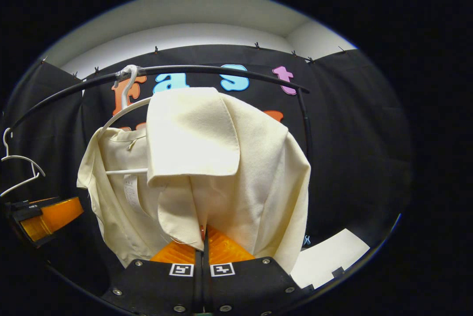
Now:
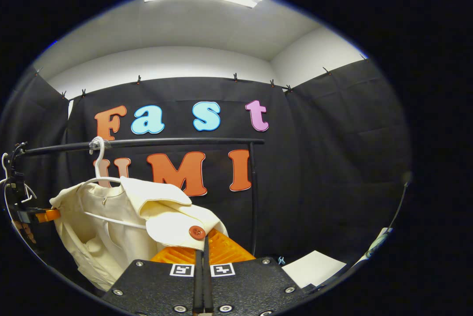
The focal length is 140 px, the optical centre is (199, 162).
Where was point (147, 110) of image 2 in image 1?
[169, 74]
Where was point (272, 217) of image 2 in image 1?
hidden
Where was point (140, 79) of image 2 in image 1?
[157, 49]
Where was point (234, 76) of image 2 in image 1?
[255, 45]
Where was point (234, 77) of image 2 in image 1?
[256, 45]
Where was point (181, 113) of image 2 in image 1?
[206, 75]
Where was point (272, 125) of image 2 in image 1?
[300, 91]
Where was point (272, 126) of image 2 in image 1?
[301, 92]
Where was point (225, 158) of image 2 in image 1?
hidden
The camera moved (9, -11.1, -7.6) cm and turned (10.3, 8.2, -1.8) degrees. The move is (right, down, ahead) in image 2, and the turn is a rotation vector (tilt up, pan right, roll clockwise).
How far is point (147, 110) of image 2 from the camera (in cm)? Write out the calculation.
In image 1: (169, 74)
Lens distortion: too large to triangulate
Depth by eye ≈ 96.9 cm
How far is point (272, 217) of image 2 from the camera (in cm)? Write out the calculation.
In image 1: hidden, so can't triangulate
Depth by eye ≈ 102.6 cm
